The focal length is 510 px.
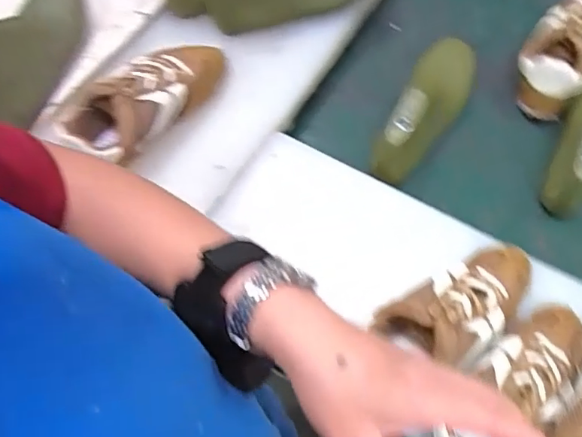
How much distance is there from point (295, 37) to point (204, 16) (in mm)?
127

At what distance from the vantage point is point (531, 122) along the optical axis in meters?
0.697

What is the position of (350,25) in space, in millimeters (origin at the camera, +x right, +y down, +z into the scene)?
(90, -266, 737)

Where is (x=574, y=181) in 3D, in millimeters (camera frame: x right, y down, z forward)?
(341, -43, 578)

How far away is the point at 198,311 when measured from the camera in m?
0.294

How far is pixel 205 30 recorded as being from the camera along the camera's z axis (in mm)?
708

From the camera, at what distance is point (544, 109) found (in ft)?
2.245

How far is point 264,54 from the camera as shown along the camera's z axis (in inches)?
27.77

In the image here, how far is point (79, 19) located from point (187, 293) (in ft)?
1.792

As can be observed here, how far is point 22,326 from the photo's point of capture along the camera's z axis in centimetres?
20.0

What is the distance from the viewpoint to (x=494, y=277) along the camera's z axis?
50.2 centimetres

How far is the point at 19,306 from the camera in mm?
201

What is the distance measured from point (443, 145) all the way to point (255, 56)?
0.280 metres

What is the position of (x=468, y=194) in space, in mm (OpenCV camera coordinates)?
(252, -32, 694)

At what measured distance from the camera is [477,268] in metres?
0.515
